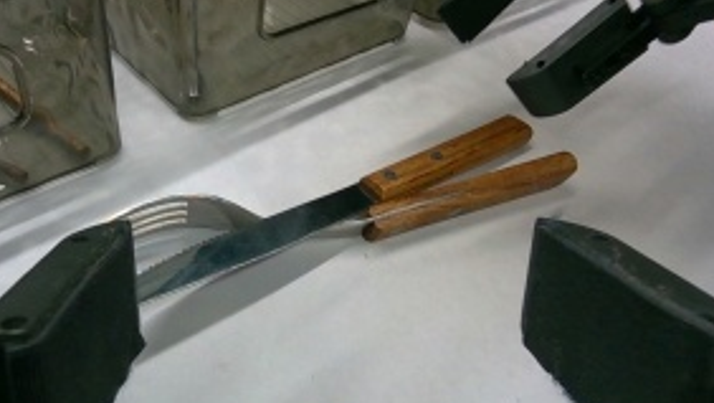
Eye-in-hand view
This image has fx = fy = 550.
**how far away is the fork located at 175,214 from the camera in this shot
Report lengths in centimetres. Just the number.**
19.7

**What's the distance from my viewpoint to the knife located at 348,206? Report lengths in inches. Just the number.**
7.9

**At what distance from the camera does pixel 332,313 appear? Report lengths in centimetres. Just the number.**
18.3

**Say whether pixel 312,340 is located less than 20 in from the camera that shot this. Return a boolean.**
true

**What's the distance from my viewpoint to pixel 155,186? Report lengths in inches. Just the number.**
8.1

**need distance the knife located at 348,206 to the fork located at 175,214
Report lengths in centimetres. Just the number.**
6.4

